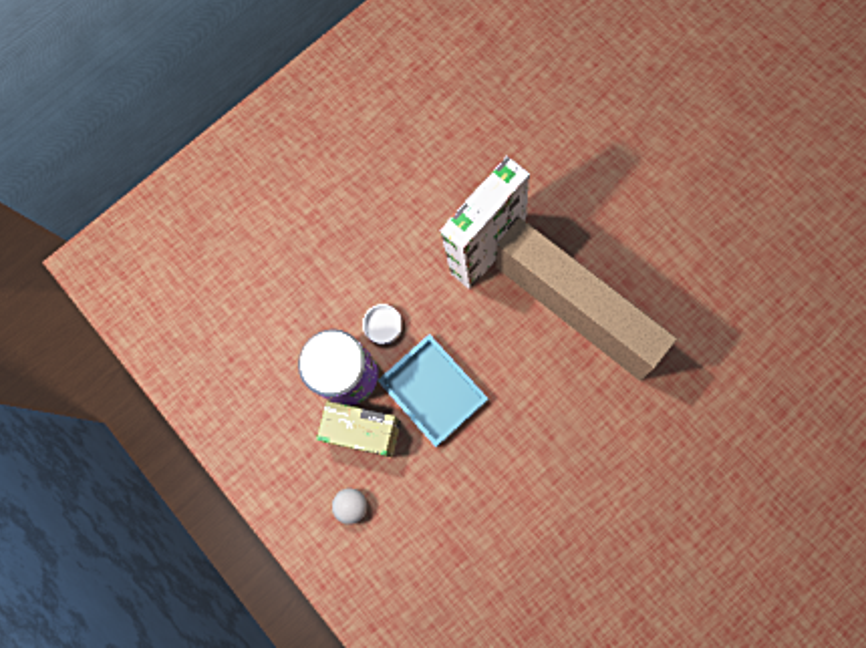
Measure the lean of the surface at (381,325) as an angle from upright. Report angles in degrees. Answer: 89 deg.
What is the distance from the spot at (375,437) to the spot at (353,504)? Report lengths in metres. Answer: 0.081 metres.
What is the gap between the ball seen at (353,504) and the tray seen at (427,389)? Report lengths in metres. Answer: 0.097 metres.
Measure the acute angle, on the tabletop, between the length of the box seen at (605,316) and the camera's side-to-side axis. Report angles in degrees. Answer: 40 deg.
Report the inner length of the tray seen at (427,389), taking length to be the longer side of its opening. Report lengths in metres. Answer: 0.094 metres.
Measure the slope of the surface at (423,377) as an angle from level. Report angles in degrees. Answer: 0 deg.
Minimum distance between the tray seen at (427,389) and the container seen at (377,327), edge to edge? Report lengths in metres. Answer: 0.025 metres.
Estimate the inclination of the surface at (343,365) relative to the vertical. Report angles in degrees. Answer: 90 deg.
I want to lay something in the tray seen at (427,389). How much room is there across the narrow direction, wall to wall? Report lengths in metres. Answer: 0.072 metres.
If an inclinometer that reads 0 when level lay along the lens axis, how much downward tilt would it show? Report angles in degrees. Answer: 78 deg.
